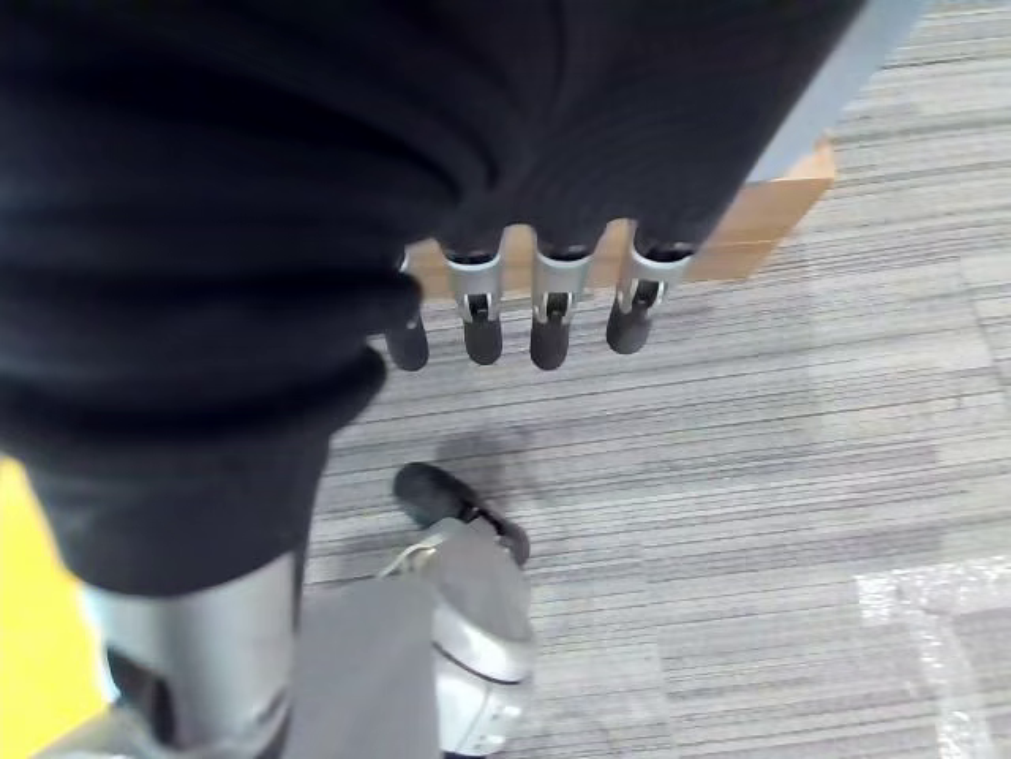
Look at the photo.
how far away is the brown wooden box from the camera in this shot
20.4 inches
